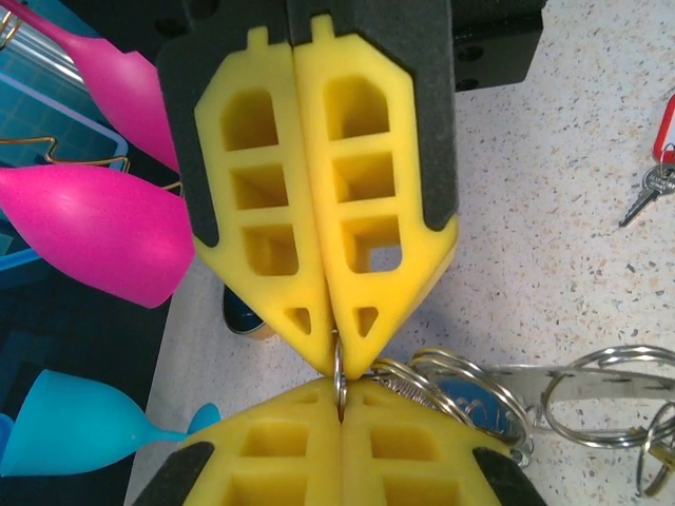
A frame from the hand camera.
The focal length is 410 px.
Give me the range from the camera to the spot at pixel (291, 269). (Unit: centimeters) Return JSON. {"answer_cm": 9.2}
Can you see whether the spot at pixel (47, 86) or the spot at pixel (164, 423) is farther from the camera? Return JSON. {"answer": "spot at pixel (47, 86)"}
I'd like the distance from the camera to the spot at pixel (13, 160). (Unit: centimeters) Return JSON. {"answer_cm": 58.5}
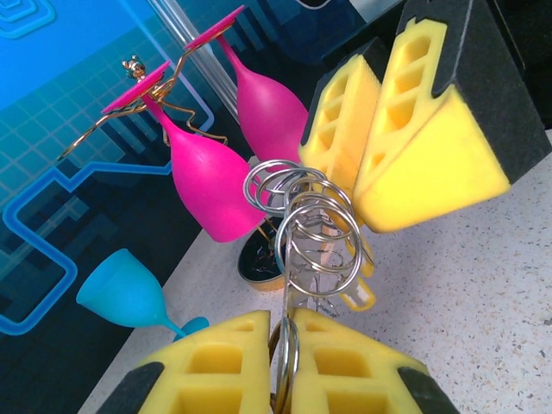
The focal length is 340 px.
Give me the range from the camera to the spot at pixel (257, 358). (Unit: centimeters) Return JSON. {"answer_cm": 6.6}
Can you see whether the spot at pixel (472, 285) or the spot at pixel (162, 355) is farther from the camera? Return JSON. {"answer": "spot at pixel (472, 285)"}
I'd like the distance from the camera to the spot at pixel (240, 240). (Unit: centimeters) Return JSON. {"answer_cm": 63.3}
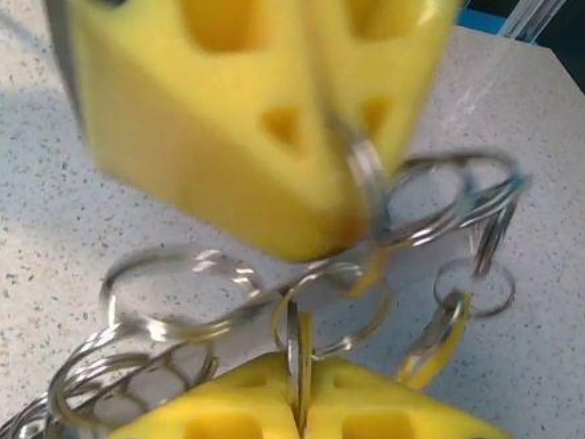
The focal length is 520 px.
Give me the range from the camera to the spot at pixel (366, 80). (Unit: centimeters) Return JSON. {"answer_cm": 6.2}
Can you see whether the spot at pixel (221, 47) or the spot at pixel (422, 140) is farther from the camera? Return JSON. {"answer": "spot at pixel (422, 140)"}
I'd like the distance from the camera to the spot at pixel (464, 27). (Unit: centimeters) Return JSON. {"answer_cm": 73.2}
